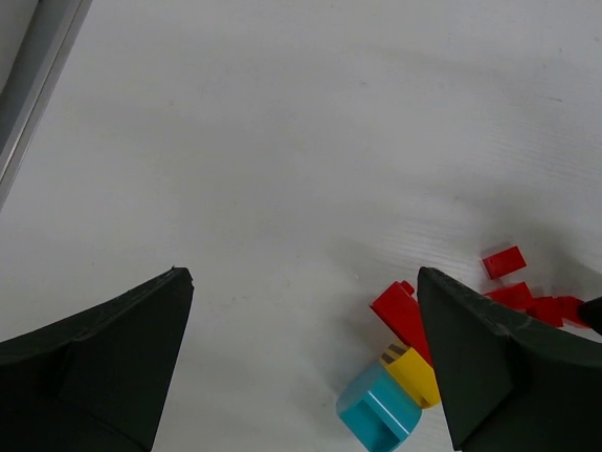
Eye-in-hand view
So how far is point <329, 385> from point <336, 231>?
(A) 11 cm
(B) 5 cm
A

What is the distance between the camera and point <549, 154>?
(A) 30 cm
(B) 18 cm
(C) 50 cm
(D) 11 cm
A

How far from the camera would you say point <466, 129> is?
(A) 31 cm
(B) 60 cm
A

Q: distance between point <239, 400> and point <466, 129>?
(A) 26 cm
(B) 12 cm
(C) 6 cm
A

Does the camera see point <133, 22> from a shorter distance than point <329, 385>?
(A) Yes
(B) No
B

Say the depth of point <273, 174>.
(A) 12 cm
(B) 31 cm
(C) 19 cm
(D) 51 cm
B

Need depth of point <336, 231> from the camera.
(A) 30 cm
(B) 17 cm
A

